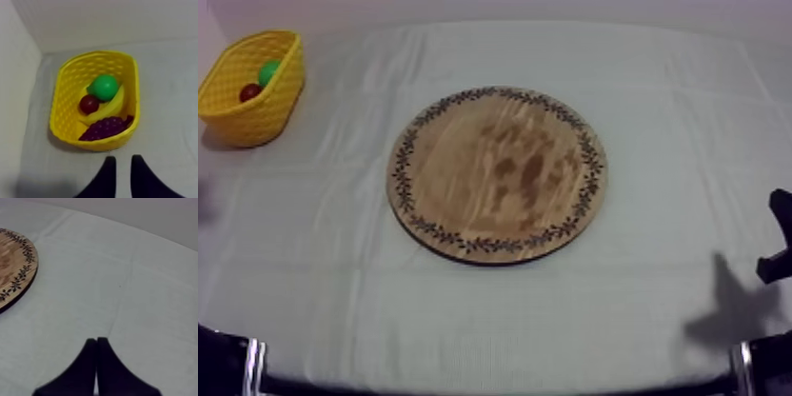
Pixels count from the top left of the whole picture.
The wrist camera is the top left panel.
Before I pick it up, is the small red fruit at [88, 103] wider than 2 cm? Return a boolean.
true
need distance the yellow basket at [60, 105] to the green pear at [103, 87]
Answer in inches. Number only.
4.6
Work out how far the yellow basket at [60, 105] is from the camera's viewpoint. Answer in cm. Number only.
46.9
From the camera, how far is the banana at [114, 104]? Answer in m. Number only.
0.495
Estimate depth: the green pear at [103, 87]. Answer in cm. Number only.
50.2
